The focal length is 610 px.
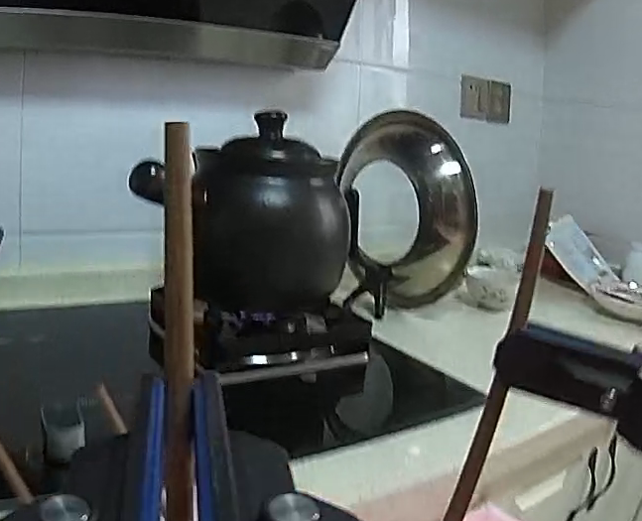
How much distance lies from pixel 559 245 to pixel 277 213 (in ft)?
2.714

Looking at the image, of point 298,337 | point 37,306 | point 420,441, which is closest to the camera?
point 420,441

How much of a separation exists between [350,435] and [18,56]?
2.206 feet

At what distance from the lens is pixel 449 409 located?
63.1 cm

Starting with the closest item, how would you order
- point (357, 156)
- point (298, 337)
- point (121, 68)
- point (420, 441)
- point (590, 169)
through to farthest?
point (420, 441) < point (298, 337) < point (121, 68) < point (357, 156) < point (590, 169)

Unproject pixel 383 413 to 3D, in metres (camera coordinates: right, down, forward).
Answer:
(0.068, 0.154, 0.614)

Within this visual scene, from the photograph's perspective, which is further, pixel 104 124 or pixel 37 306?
pixel 104 124

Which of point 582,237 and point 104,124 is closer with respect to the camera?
point 104,124

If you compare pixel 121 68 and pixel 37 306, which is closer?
pixel 37 306

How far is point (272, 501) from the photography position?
8.2cm

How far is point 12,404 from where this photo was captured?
516mm

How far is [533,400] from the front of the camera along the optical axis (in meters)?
0.679

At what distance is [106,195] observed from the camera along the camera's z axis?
2.907 ft

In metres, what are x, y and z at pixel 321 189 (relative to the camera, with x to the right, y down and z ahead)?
(0.001, -0.078, 0.677)

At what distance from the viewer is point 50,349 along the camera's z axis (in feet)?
2.148

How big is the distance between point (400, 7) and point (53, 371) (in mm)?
935

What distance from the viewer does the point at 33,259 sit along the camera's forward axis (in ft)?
2.755

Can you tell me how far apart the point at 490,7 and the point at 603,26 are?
0.949 ft

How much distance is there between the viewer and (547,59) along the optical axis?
142.7 cm

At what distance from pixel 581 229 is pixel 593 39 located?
0.451 metres

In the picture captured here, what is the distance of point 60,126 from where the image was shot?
2.693 feet

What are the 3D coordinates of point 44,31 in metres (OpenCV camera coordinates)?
(-0.345, -0.298, 0.689)

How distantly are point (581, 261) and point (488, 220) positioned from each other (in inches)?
10.44
